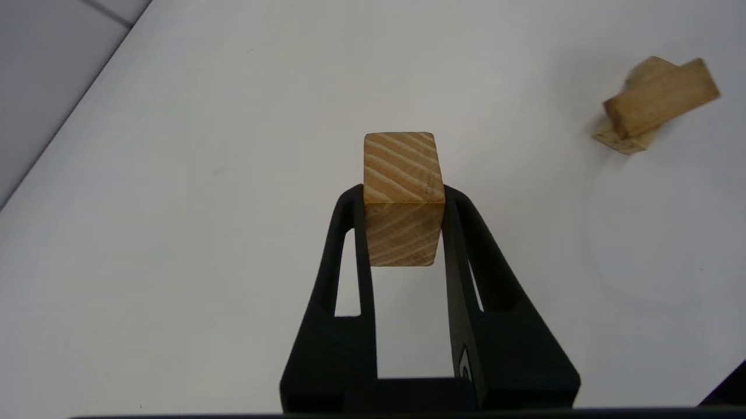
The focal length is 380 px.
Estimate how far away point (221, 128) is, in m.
0.339
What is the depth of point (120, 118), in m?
0.354
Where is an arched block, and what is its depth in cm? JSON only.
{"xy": [623, 141], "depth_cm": 26.8}
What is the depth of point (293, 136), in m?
0.329
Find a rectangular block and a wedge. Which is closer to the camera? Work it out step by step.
Rectangular block: at (661, 96), depth ≈ 24.3 cm
Wedge: at (400, 175), depth ≈ 12.3 cm
Depths: 12.3 < 24.3
Closer to the camera: wedge
